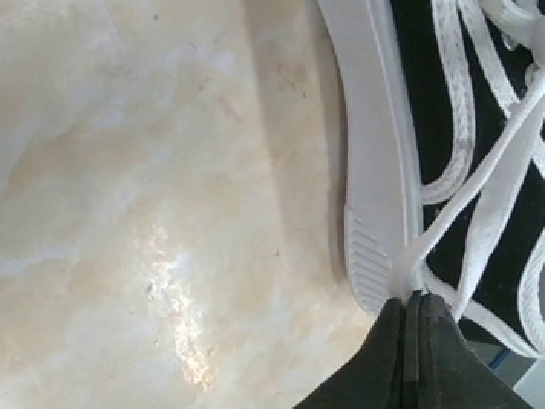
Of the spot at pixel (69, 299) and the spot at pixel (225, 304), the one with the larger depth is the spot at pixel (225, 304).
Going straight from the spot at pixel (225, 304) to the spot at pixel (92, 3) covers 4 inches.
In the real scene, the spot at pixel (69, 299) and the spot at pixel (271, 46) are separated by 3 inches, point to point.
